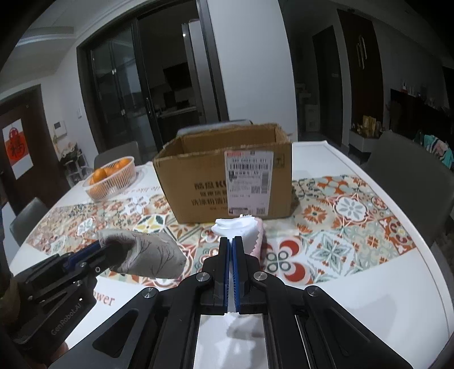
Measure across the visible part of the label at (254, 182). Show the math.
Physical size ≈ 7.3 cm
Opposite edges: (226, 182), (271, 183)
Size in the image = √((271 − 226)² + (183 − 182)²) = 45 px
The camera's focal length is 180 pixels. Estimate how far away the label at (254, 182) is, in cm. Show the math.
Distance = focal length × physical size ÷ size in the image = 180 × 7.3 ÷ 45 = 29.2 cm
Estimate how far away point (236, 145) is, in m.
0.39
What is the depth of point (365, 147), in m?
1.66
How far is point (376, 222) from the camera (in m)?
0.26
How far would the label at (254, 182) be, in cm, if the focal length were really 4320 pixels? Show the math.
Distance = focal length × physical size ÷ size in the image = 4320 × 7.3 ÷ 45 = 700.8 cm
